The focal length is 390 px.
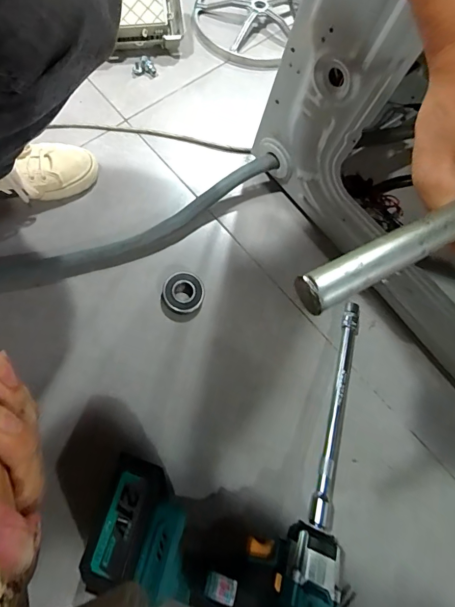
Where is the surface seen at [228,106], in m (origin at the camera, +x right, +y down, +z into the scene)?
(-0.002, -0.379, 0.684)

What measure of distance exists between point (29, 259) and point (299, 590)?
50.1cm

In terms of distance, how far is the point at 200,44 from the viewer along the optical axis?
69.9 cm

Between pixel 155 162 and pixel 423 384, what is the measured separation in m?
0.521

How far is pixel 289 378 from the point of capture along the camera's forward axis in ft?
1.916

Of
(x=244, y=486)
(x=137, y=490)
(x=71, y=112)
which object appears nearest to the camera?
(x=137, y=490)

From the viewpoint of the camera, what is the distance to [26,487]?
189 mm

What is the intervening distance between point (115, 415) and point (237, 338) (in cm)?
18.9

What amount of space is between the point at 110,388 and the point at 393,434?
14.75 inches

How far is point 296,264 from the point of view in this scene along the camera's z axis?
2.088 feet

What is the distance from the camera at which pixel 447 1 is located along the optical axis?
150 mm

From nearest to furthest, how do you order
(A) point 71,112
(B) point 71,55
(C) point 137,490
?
1. (B) point 71,55
2. (C) point 137,490
3. (A) point 71,112

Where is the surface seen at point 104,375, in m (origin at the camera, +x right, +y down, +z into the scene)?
(-0.168, 0.084, 0.546)

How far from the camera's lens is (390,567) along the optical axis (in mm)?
559

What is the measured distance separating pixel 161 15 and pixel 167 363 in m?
0.614

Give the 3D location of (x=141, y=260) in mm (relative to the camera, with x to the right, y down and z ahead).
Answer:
(-136, -74, 596)

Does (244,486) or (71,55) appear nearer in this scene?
(71,55)

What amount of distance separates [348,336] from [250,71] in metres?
0.526

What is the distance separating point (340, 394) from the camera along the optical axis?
0.572 m

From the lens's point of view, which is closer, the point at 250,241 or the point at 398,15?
the point at 398,15

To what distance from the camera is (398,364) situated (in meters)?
0.623

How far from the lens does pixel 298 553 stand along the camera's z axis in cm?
50.0

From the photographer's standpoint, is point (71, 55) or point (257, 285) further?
point (257, 285)
